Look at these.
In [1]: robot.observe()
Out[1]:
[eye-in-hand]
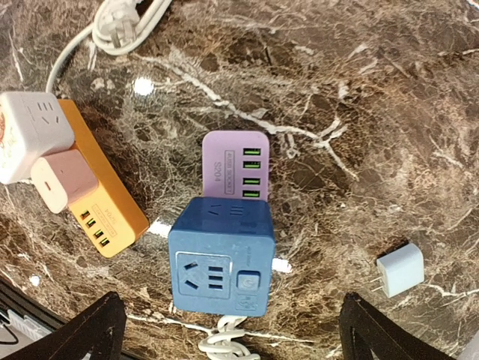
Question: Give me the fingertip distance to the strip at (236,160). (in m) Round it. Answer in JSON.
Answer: {"value_m": 0.11}

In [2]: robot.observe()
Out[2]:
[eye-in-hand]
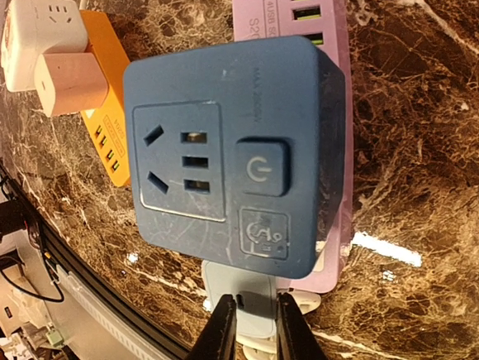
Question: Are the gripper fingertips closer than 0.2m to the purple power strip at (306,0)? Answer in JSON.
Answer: {"value": true}

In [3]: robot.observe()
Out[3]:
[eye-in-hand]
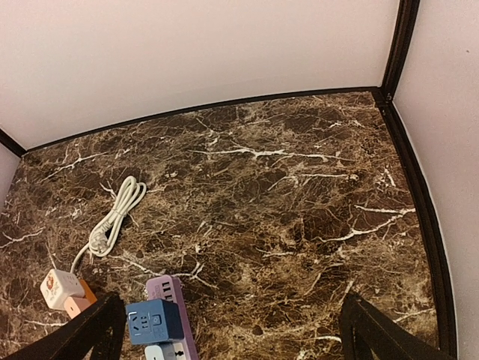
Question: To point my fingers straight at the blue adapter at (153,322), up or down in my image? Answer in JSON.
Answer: {"value": "down"}

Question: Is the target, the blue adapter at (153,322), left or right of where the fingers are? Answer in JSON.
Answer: {"value": "left"}

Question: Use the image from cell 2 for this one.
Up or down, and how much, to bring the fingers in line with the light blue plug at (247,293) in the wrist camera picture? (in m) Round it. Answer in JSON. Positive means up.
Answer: {"up_m": 0.01}

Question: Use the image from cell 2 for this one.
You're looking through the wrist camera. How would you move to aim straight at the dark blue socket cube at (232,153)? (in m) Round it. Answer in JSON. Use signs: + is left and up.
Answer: {"left_m": 0.01, "up_m": 0.06}

